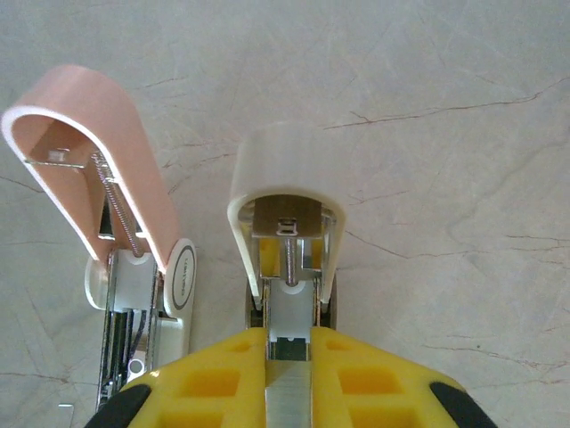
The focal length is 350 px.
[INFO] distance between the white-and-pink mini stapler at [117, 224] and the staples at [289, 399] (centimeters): 8.4
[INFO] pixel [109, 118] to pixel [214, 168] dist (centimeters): 6.0
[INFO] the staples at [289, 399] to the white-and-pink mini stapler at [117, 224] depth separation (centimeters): 2.4
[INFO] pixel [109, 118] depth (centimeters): 7.1
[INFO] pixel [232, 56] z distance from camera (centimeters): 13.1
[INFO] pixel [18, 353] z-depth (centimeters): 13.1
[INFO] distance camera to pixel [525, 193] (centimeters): 12.4
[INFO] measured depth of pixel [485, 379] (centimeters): 12.2
